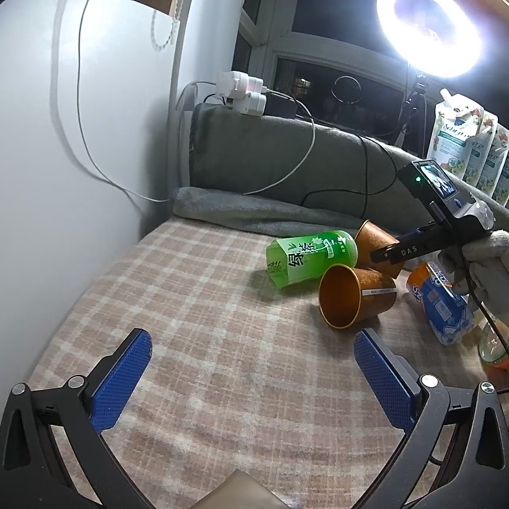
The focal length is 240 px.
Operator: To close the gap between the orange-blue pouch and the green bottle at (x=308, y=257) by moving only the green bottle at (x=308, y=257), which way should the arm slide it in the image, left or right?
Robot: Right
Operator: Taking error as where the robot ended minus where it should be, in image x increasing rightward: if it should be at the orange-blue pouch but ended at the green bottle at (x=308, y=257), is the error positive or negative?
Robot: Negative
